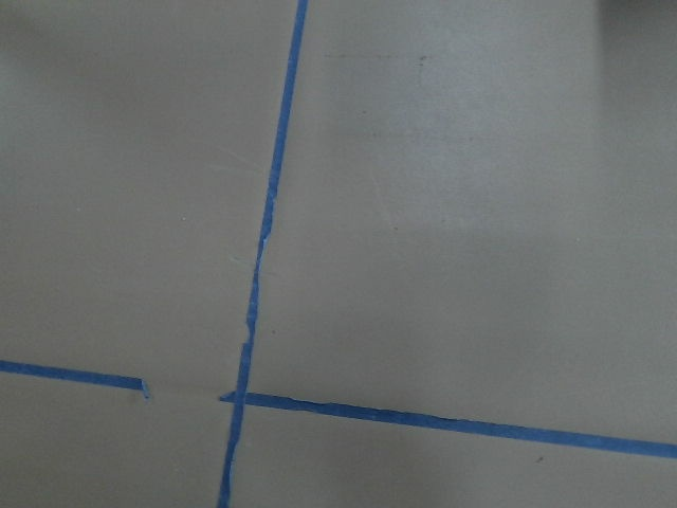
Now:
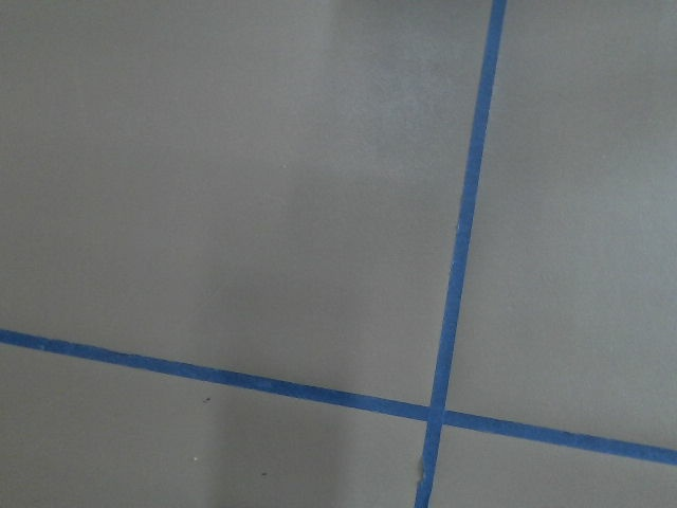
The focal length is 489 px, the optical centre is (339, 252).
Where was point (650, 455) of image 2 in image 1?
out of view
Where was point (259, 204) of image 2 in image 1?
[560, 275]
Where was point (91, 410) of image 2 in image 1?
[428, 475]
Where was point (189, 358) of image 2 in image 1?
[516, 420]
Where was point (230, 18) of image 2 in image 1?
[505, 116]
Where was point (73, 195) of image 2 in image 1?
[384, 277]
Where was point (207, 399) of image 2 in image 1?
[540, 459]
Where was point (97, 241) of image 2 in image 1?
[412, 317]
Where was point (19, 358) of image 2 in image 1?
[352, 429]
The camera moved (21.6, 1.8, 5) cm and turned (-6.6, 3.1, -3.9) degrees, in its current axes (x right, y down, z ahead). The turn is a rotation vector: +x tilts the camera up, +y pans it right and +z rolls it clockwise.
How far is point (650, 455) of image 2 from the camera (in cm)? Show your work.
In image 1: out of view, so can't triangulate
Depth by eye ≈ 32.1 cm
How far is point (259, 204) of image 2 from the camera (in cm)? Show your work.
In image 1: (560, 275)
Lens distortion: small
Corrected for the turn = (560, 275) rotated by (6.6, -3.1, 3.9) degrees = (529, 233)
Shift in x = 529 - 259 = 270 px
Pixels from centre = 529 - 339 = 190 px
Depth = (focal length * move right - pixels from centre * move ahead) / shift = (489 * 21.6 - 190 * 5) / 270 = (10562.4 - 950) / 270 = 9612.4 / 270 = 35.6 cm
